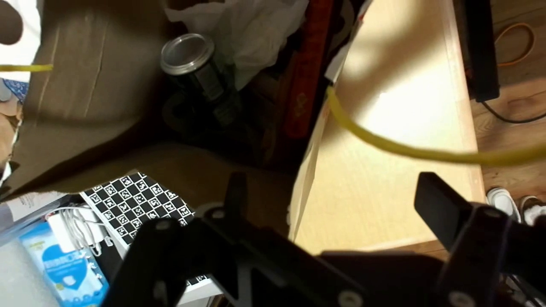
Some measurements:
viewer distance to the surface at (25, 31): 27 cm
deeper of the surface at (502, 178) and the can near (187, 55): the surface at (502, 178)
the surface at (86, 208) z-depth: 59 cm
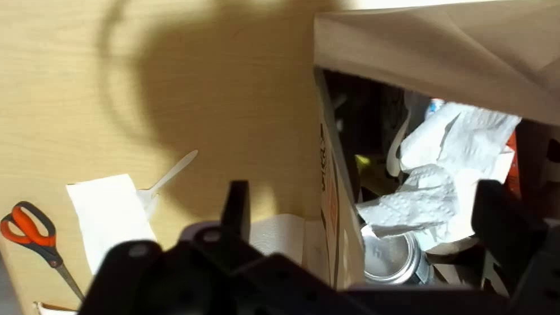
viewer distance to the surface at (329, 291): 9 cm
deeper of the surface at (308, 169) and the can near (392, 257): the surface at (308, 169)
the surface at (552, 99) z-depth: 17 cm
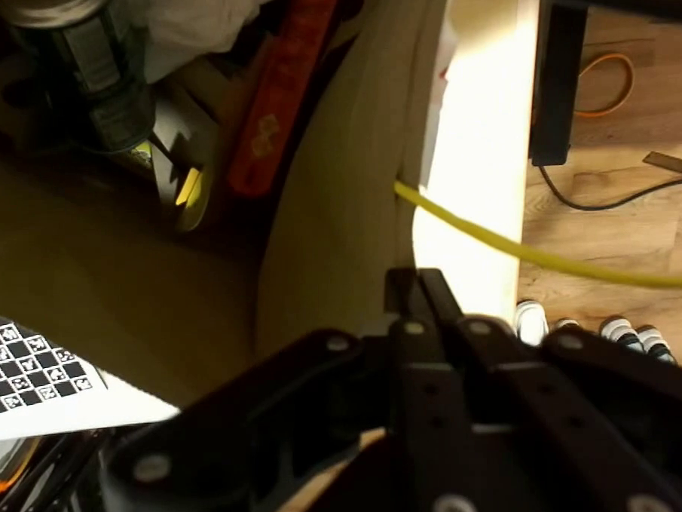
viewer distance to the surface at (42, 347): 55 cm
deeper of the dark cylinder near (92, 65) and the surface at (680, 58): the surface at (680, 58)
the surface at (587, 149) z-depth: 138 cm
